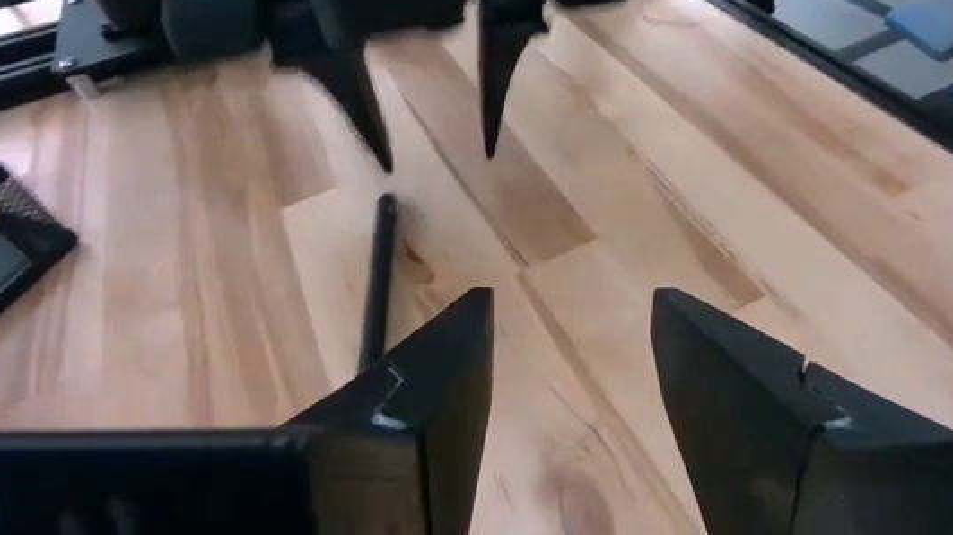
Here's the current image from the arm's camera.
How far must the arm move sideways so the gripper is aligned with the organizer located at (11, 239)? No need to be exact.
Answer: left by 27cm
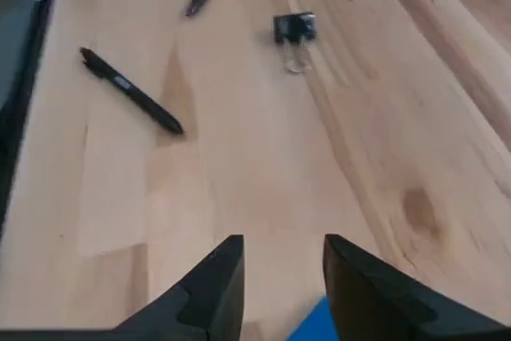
How far must the arm move sideways so the gripper is aligned with the pen located at (101, 69)? No need to be exact.
Answer: left by 13cm
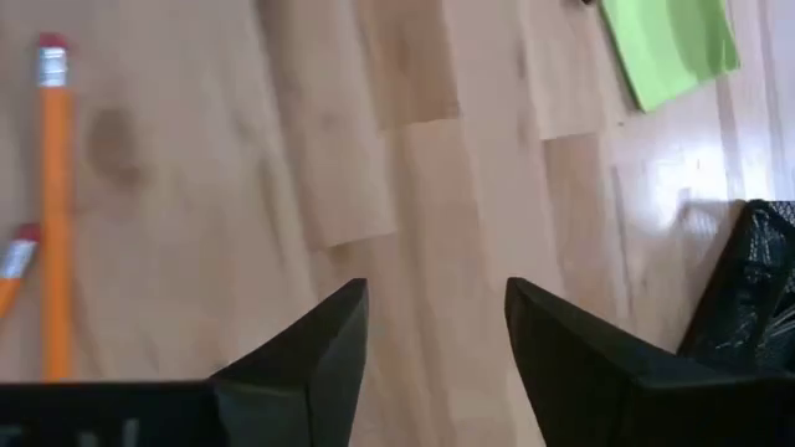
How far must the arm move sideways so the gripper is aligned with the orange pencil located at (56, 98)? No need to be exact.
Answer: left by 14cm
